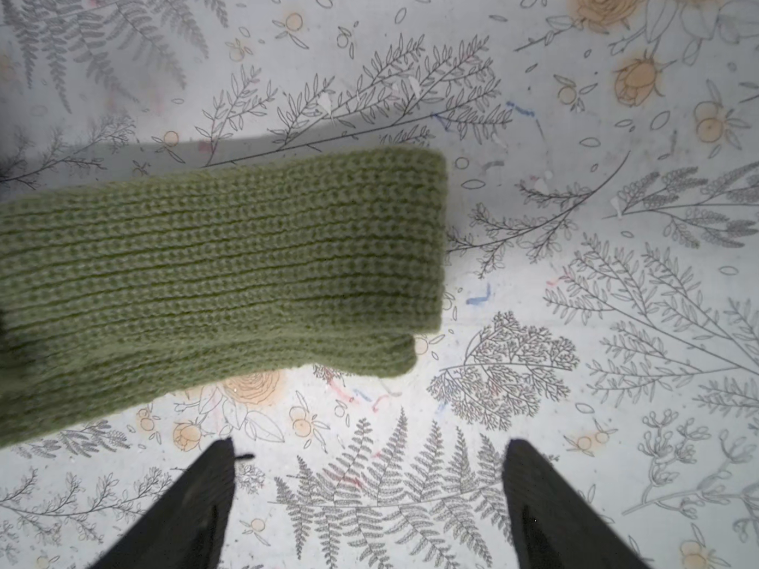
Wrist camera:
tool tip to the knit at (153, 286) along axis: 81 millimeters.
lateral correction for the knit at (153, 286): Left.
